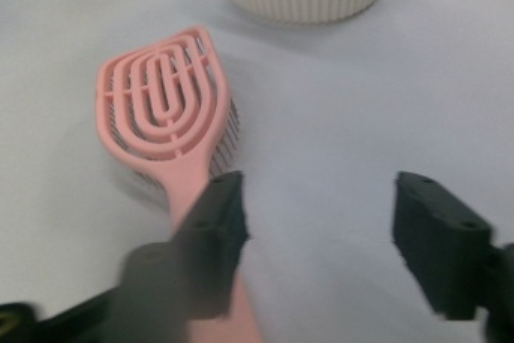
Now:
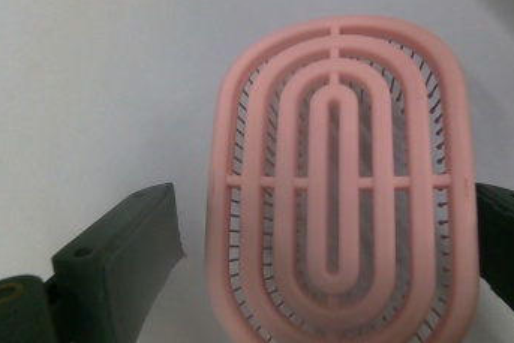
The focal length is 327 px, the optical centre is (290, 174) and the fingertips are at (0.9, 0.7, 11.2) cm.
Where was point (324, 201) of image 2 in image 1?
[157, 88]
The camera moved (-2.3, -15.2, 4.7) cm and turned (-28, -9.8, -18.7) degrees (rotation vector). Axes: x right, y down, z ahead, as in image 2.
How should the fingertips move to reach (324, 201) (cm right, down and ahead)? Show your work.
In image 1: (157, 88)
Lens distortion: small
With the camera's turn undone = (157, 88) rotated by (28, 9.8, 18.7) degrees = (260, -160)
Parallax in y = -160 - 201 = -361 px
Pixels from centre = -160 - 174 = -334 px
Depth = (focal length * move down - pixels from centre * move ahead) / parallax = (327 * (-15.2) - (-334) * 4.7) / (-361) = (-4970.4 - (-1569.8)) / (-361) = -3400.6 / (-361) = 9.4 cm
Right of the camera = (x - centre x) * depth / focal length = (324 - 290) * 9.4 / 327 = 1.0 cm
Down from the camera = (y - centre y) * depth / focal length = (201 - 174) * 9.4 / 327 = 0.8 cm
From the fingertips = (right, down, depth) - fingertips = (1.0, 0.8, 9.4) - (0.9, 0.7, 11.2) = (0.1, 0.1, -1.8) cm
Between the fingers? yes
